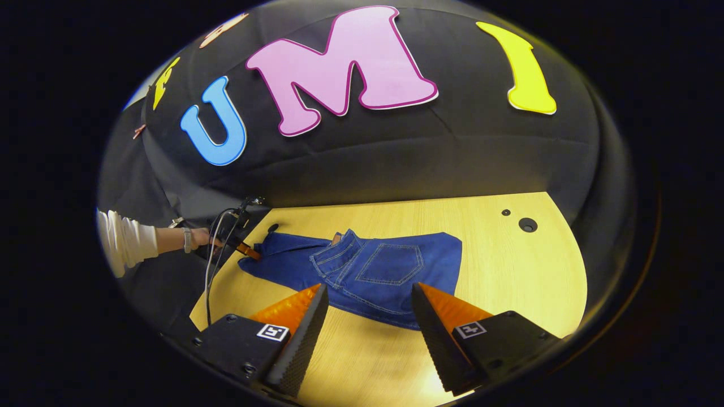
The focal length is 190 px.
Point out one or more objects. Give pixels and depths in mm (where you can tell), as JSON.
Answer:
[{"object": "white sleeve", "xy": [124, 240]}, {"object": "back pocket", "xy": [393, 262], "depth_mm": 404}]

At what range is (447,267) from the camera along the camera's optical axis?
0.340 m

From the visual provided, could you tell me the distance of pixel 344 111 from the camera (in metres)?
0.347

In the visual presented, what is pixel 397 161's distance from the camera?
0.454 metres

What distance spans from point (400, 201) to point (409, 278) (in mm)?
312

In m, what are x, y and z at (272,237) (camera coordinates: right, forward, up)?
(-0.353, 0.635, -0.129)

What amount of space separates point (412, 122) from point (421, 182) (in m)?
0.212

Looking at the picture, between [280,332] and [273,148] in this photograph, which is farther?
[273,148]

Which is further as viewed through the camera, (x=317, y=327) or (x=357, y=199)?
(x=357, y=199)

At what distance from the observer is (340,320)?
31.5 cm

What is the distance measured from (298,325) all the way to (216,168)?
0.760 m

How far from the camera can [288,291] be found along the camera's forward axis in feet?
1.376

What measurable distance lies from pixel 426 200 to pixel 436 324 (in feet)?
1.737

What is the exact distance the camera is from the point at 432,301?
0.343ft

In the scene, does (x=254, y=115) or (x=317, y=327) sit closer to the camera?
(x=317, y=327)

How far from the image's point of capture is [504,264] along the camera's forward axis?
0.293 meters

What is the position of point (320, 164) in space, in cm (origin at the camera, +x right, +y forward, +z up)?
(-12.2, 50.2, 14.2)

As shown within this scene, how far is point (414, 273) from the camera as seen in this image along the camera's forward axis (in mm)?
355
